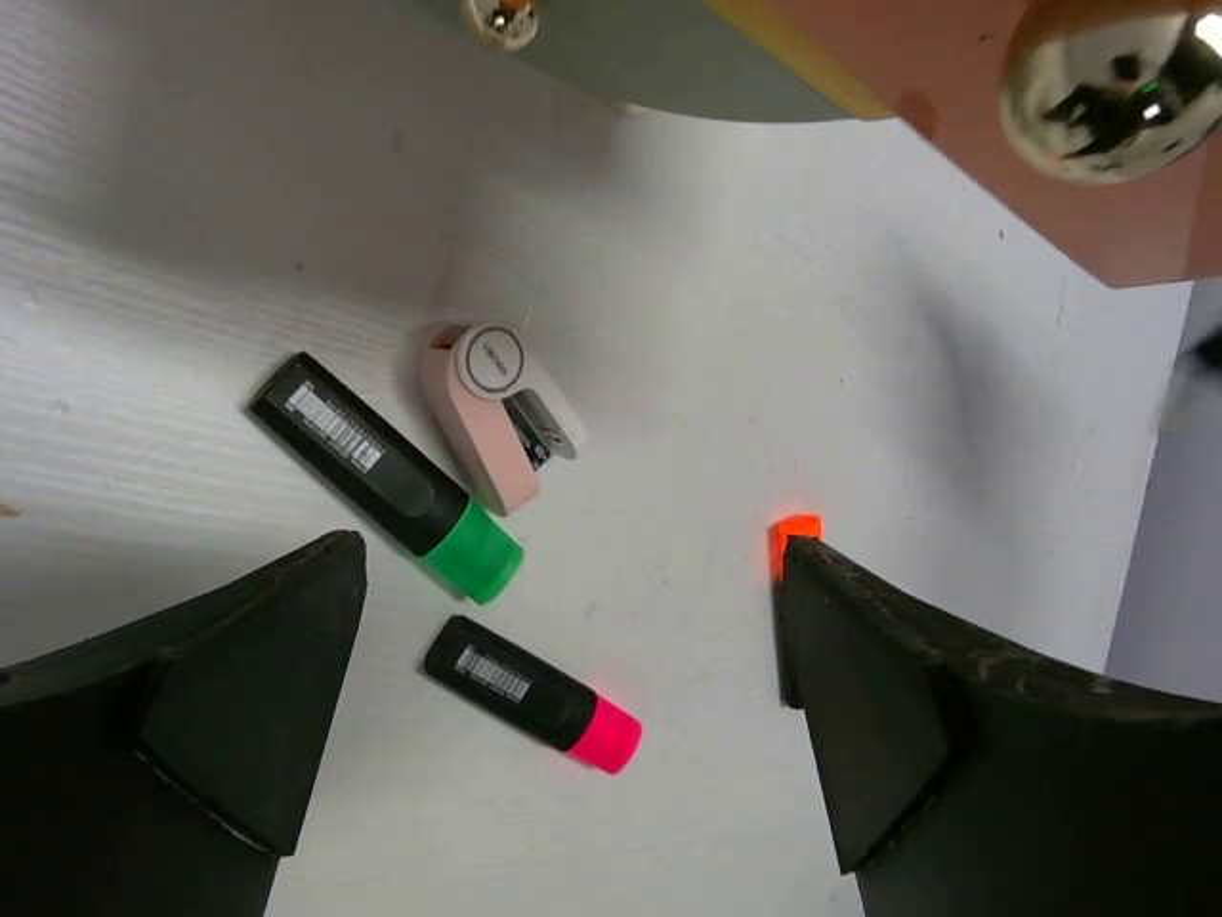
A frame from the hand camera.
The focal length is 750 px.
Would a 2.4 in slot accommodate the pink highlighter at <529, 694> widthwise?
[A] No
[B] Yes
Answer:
B
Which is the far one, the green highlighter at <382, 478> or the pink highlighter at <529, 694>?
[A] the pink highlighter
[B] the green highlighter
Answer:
A
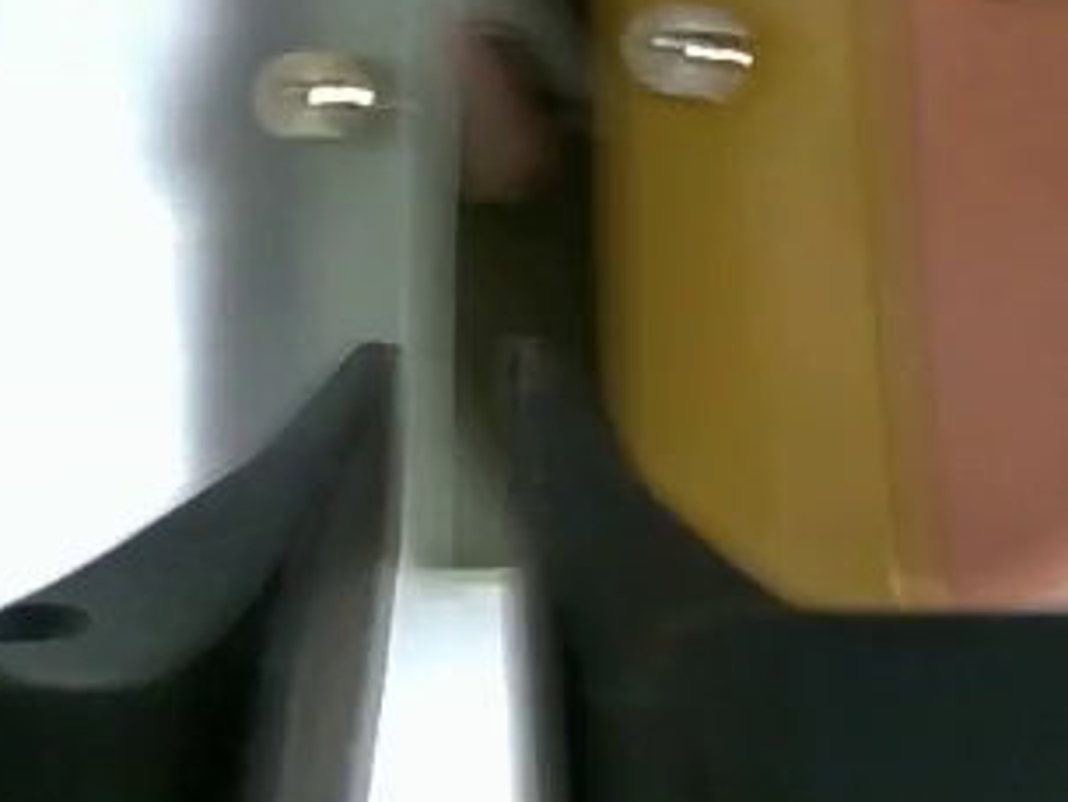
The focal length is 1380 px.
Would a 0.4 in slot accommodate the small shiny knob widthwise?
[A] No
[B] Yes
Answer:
A
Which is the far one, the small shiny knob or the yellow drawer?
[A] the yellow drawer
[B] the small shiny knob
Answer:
B
